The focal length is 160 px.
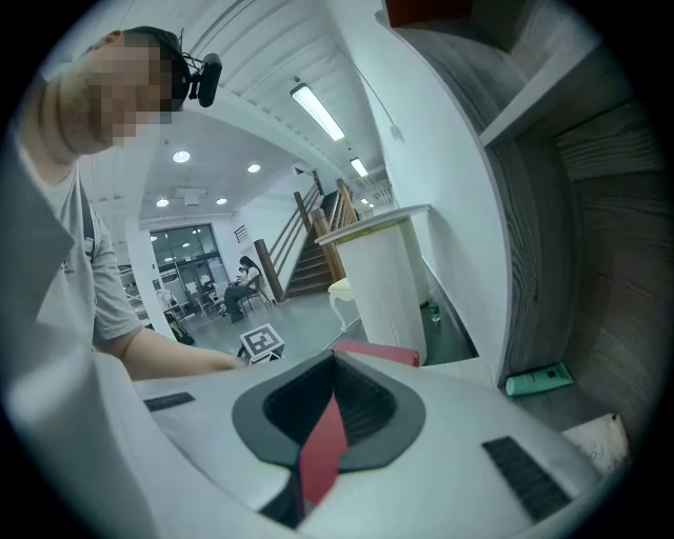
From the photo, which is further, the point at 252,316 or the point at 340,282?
the point at 252,316

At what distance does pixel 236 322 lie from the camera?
8.570 feet

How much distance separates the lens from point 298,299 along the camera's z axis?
275.5cm

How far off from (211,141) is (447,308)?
5794mm

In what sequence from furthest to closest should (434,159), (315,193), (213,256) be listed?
(213,256), (315,193), (434,159)

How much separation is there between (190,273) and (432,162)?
27.597 ft

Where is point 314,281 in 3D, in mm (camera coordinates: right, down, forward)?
(-418, 244, 2823)

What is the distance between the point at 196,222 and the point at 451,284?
352.67 inches

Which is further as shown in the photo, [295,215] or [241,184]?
[241,184]

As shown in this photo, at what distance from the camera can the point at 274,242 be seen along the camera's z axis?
3.206 metres

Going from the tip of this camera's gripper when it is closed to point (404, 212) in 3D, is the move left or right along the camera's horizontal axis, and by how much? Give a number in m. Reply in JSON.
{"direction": "right", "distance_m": 0.243}

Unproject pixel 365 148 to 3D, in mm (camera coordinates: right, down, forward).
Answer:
(591, -2495, 2849)

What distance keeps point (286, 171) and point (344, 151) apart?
171.88 inches

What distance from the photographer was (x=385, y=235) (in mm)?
541

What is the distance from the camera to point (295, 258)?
362.4 centimetres

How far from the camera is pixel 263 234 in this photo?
2991 mm

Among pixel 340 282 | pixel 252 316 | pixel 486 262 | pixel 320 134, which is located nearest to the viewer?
pixel 486 262

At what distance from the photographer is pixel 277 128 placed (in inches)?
59.91

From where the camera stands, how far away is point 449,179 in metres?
0.457

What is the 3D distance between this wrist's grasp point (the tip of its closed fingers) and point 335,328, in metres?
1.377

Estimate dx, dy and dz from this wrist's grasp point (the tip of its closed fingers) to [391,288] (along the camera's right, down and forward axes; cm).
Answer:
(20.1, 2.3, 45.2)

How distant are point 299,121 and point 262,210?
195.7 centimetres

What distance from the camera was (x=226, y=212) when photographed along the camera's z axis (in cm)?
702.9

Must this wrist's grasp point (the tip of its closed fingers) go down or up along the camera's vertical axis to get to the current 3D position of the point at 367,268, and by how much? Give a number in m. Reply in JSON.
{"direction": "up", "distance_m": 0.050}

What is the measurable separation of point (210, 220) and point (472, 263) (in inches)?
358.31

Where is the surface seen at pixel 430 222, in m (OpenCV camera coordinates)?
(0.664, -0.327, 1.027)
